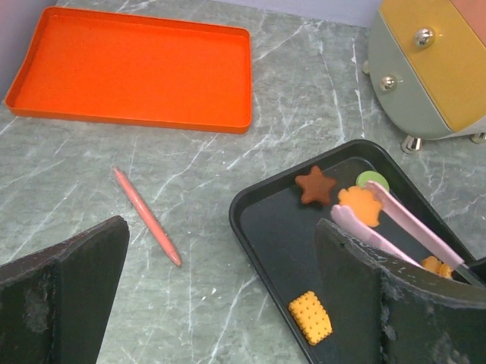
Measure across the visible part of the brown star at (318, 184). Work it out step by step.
Physical span ≈ 4.7 cm
Edges: (297, 183), (334, 186)
Apparent span = √((334 − 297)² + (186 − 183)²) = 37 px
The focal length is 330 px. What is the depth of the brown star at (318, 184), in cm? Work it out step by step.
Distance = focal length × physical span / apparent span = 330 × 4.7 / 37 = 41.9 cm
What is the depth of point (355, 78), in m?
0.533
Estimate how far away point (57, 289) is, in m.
0.090
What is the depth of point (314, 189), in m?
0.409
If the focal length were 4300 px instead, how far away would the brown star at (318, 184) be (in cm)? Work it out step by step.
Distance = focal length × physical span / apparent span = 4300 × 4.7 / 37 = 546.2 cm
